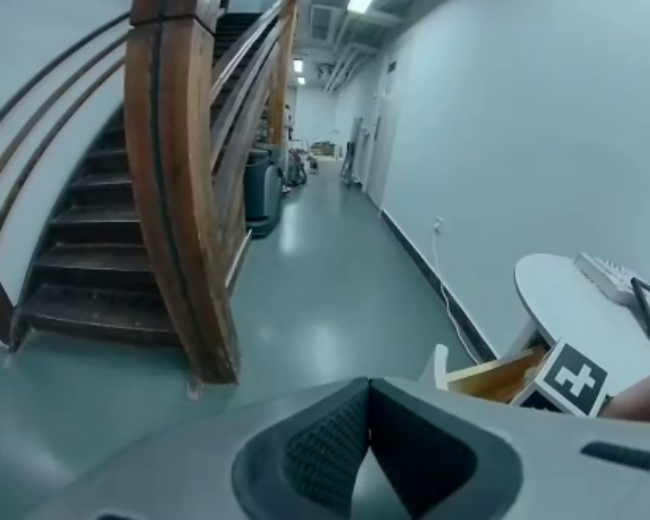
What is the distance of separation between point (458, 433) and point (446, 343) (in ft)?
4.302

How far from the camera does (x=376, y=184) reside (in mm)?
2921

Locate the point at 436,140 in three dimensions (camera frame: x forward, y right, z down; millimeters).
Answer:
(1536, 800, -900)

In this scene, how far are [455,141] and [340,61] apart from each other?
3.474m

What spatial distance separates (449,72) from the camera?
130.1cm

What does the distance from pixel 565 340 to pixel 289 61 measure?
2.672m

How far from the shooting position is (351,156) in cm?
358.4

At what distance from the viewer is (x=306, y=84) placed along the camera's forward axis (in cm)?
384.2

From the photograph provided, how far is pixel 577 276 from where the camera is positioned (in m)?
0.360

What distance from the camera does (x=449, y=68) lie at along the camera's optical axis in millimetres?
1303

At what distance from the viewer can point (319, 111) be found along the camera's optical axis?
4.018 m

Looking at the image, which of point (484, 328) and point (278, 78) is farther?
point (278, 78)

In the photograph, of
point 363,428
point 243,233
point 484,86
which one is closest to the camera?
point 363,428

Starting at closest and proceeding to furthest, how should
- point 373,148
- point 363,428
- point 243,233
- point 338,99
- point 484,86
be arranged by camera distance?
point 363,428 < point 484,86 < point 243,233 < point 373,148 < point 338,99

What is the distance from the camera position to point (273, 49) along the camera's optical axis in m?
1.550

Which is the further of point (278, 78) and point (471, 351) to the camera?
point (278, 78)

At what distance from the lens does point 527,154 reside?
0.773 meters

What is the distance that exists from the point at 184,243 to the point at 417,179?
5.918 ft

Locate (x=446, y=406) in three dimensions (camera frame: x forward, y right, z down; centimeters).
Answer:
(6.8, 4.1, 5.2)

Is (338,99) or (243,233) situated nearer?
(243,233)

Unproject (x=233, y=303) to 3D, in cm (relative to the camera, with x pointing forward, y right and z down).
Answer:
(131.9, -51.4, 24.1)

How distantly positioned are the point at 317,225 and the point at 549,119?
1.956 meters

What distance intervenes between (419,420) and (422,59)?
2.612 metres
